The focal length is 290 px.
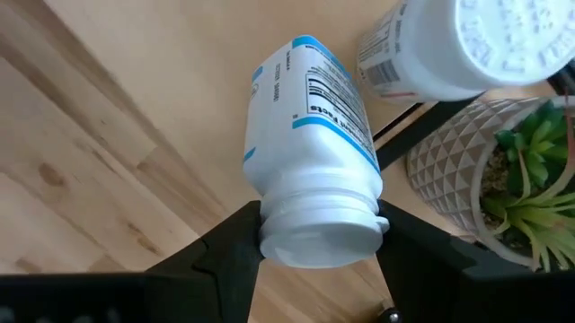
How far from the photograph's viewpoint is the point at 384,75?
133 millimetres

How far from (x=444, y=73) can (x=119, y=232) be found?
36.4 cm

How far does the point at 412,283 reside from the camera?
7.6 cm

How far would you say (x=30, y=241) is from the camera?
0.336 m

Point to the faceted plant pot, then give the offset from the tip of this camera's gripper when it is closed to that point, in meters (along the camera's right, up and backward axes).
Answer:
(467, 175), offset (0.122, 0.009, -0.111)

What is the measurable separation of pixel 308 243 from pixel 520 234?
19.1 cm

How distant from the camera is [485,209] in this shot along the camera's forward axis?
0.227 m

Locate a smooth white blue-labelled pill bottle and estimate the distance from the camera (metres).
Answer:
(309,153), 0.090 metres

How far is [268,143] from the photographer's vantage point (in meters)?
0.099

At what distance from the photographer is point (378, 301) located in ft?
1.190

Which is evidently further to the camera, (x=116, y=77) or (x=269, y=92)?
(x=116, y=77)

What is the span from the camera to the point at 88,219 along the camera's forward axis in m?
0.334

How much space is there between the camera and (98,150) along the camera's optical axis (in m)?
0.319

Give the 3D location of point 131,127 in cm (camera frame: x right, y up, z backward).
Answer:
(-17.6, 3.9, -31.5)

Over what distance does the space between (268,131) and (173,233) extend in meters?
0.275

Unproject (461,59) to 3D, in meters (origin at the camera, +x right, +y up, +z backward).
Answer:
(0.048, 0.030, -0.083)

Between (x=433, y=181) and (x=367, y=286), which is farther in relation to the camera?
(x=367, y=286)

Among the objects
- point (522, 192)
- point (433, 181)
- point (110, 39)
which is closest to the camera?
point (110, 39)

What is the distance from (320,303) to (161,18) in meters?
0.337
